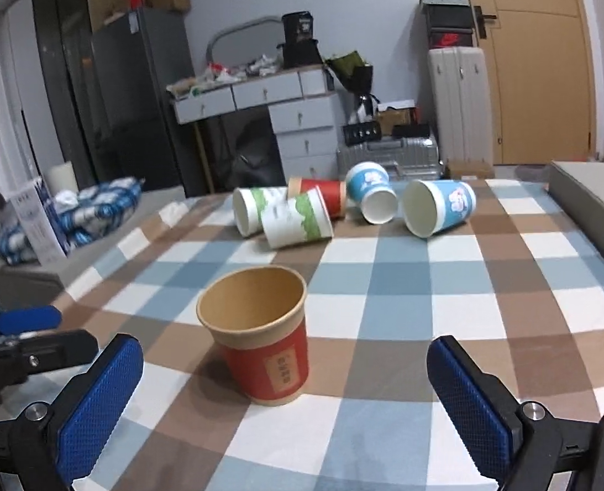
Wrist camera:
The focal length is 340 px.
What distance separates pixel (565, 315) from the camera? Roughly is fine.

approx. 0.2 metres

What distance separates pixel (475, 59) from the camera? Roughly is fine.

approx. 1.3 metres

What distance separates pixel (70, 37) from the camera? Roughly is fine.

approx. 1.8 metres

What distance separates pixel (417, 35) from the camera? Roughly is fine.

approx. 1.7 metres

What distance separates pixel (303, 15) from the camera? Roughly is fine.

approx. 1.5 metres

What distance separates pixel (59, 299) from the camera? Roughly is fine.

approx. 0.4 metres

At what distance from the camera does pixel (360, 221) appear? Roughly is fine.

approx. 0.5 metres

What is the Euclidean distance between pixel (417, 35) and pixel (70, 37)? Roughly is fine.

approx. 2.5 metres

